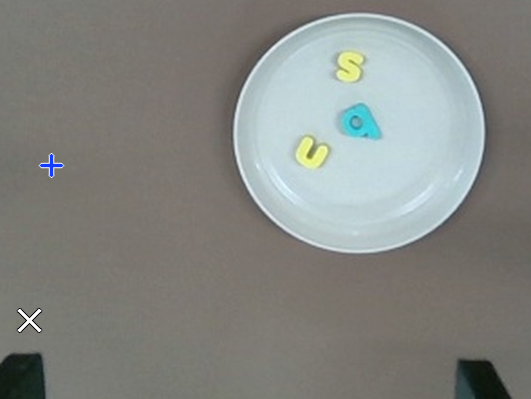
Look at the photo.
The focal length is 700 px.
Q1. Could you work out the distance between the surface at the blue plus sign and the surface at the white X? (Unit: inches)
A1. Around 6.2 inches, point to point.

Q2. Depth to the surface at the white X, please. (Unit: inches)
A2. 26.5 inches, roughly.

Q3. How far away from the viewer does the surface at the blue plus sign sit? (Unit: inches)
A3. The camera is 24.1 inches from the surface at the blue plus sign.

